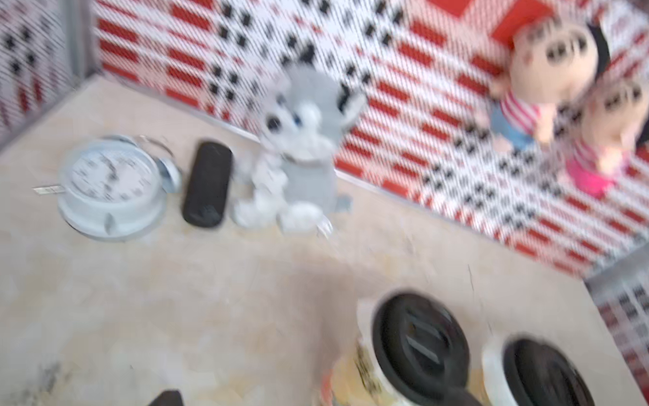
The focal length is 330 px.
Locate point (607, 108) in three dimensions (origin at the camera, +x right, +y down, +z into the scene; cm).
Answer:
(42.5, -13.1, 52.1)

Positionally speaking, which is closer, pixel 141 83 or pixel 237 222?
pixel 237 222

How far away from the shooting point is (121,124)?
1.686 ft

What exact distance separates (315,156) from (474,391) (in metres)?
0.298

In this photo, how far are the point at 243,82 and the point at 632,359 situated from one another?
986 millimetres

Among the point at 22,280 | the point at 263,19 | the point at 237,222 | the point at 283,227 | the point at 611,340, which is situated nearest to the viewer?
the point at 22,280

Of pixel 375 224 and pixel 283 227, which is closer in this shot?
pixel 283 227

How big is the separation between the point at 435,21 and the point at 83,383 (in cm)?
62.8

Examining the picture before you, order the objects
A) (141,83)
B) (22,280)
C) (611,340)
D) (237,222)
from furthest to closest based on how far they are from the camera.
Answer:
1. (611,340)
2. (141,83)
3. (237,222)
4. (22,280)

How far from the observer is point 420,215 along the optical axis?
70.2 cm

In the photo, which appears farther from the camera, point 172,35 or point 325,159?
point 172,35

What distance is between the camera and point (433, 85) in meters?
0.603

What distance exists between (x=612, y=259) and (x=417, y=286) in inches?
23.02

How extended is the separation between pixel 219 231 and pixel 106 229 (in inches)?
5.46

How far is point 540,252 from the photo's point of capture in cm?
82.6

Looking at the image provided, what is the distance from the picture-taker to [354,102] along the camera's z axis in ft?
1.327

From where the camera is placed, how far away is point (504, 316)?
608mm

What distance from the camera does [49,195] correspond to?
39.4cm

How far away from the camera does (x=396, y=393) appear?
0.241 metres

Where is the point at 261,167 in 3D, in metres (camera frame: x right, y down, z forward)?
(-0.086, -0.044, 0.449)

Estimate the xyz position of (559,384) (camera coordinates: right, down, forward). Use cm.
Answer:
(20.0, 14.6, 28.2)

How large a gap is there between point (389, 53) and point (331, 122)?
243 mm

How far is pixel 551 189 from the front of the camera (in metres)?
0.729
